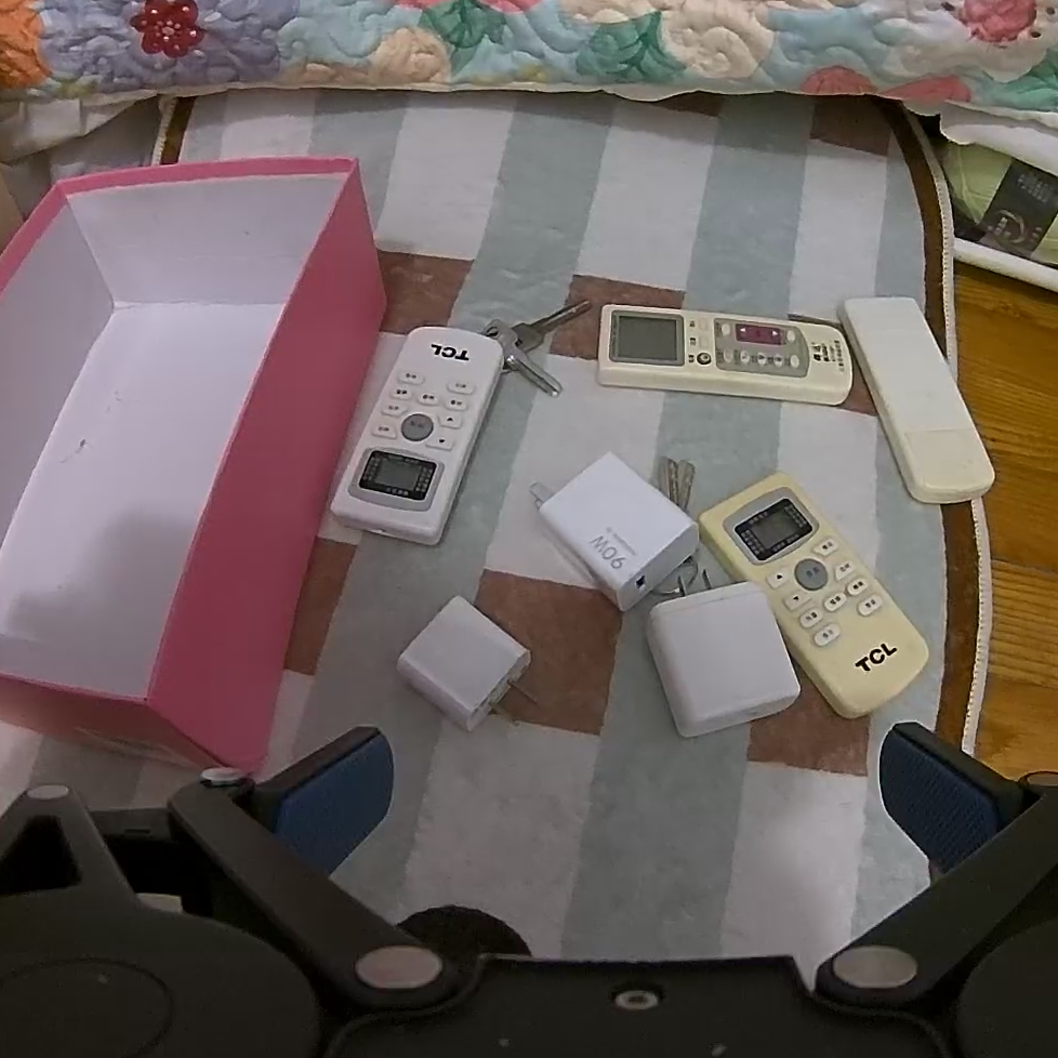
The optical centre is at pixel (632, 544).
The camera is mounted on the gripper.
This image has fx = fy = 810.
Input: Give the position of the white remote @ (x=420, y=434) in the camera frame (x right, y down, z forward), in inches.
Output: [-4.0, -2.2, 14.6]
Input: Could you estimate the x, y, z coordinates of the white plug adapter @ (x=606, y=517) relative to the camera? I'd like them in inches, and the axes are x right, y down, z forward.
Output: [-0.5, -0.6, 13.8]
